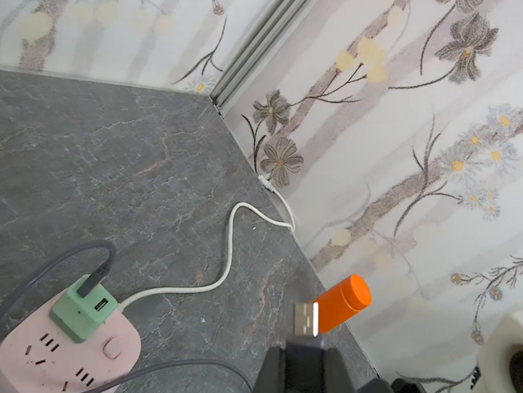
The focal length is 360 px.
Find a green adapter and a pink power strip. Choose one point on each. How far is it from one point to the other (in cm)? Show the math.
Green adapter: at (80, 315), depth ≈ 30.8 cm
Pink power strip: at (41, 366), depth ≈ 29.7 cm
Offset in the image plane ≈ 4.4 cm
Depth offset = 30.8 − 29.7 = 1.1 cm
Straight-line distance = √(offset in the image plane² + depth offset²) = √(4.4² + 1.1²) = 4.5 cm
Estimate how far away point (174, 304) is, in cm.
45.4
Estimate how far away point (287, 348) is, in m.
0.090
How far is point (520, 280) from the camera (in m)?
0.613
